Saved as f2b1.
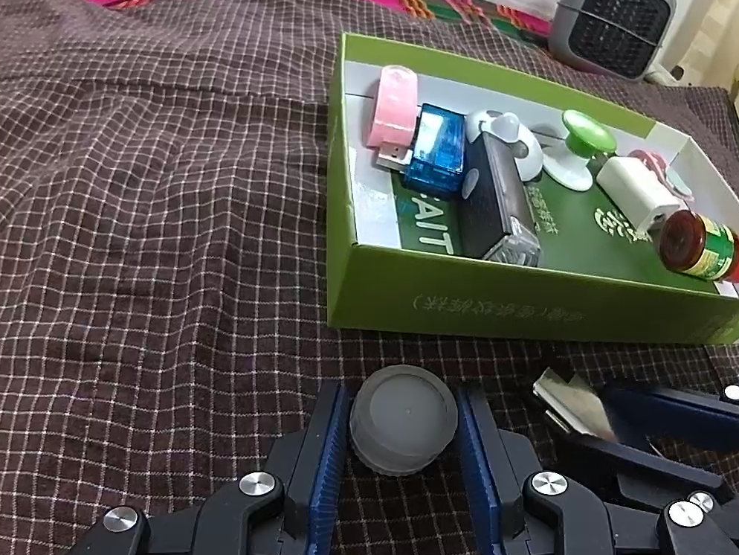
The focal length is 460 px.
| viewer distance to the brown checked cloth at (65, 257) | 12.5 cm. |
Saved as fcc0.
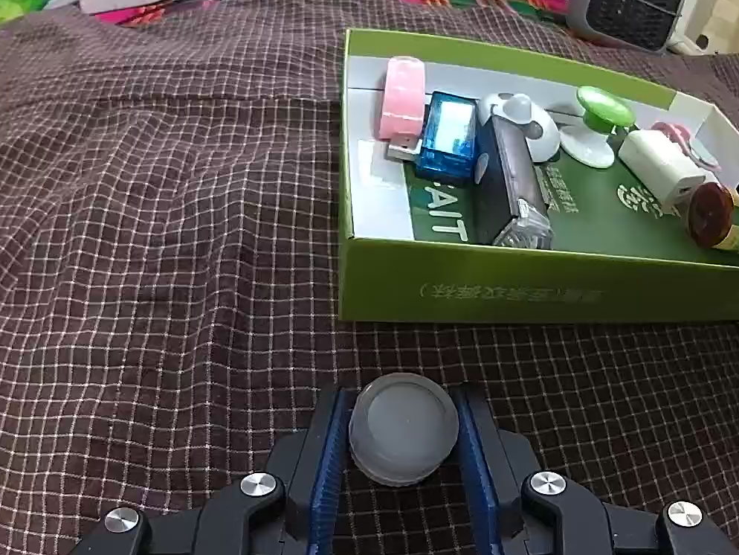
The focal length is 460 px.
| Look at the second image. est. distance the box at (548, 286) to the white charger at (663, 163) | 12.7 cm. |
